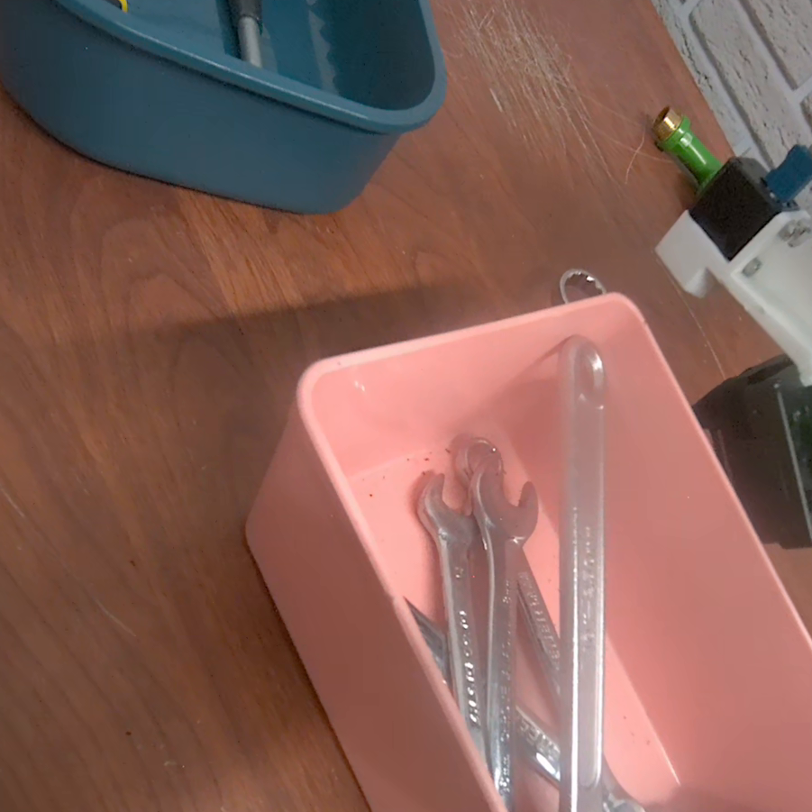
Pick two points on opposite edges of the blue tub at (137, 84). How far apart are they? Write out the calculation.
True span: about 15.2 cm
Opposite edges: (2, 77), (444, 77)
Apparent span = 444 - 2 = 442 px
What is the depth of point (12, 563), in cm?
16.9
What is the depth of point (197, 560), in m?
0.195
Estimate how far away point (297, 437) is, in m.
0.155
